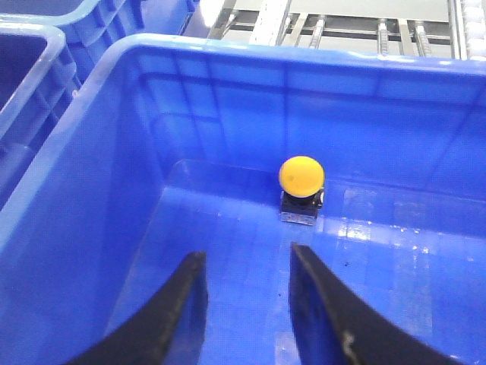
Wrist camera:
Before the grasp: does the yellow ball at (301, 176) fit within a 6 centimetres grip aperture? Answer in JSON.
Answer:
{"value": true}
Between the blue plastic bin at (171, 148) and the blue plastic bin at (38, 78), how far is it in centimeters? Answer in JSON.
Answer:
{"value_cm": 14.4}
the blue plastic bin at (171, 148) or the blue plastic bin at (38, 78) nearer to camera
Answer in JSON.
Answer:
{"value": "blue plastic bin at (38, 78)"}
